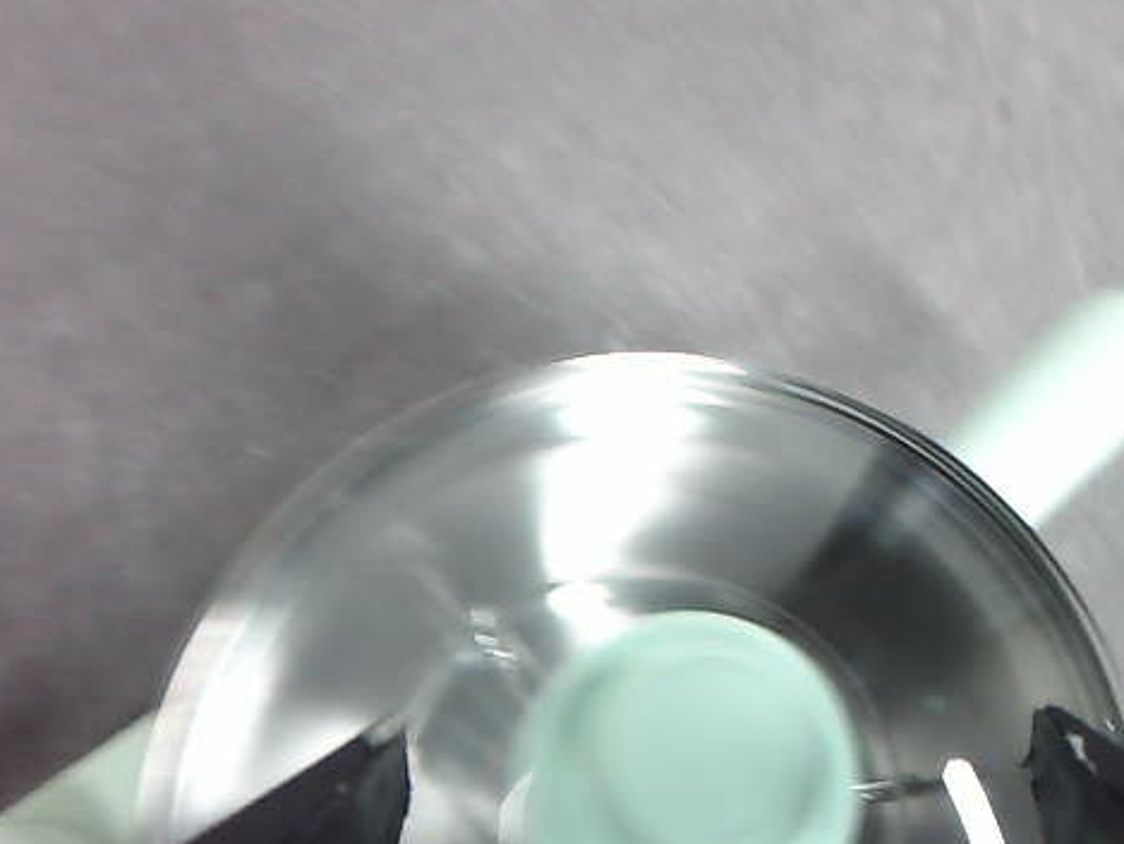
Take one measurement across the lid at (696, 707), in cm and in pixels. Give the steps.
Physical size: about 15.1 cm
Edges: (164, 707), (1113, 707)
Apparent size = 1113 - 164 = 949 px
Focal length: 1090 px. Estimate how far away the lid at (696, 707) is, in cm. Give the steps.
Depth = focal length * physical size / apparent size = 1090 * 15.1 / 949 = 17.3 cm
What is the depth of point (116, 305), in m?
0.350
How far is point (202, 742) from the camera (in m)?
0.165
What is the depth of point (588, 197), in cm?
38.9
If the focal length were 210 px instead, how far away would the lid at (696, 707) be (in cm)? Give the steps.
Depth = focal length * physical size / apparent size = 210 * 15.1 / 949 = 3.3 cm
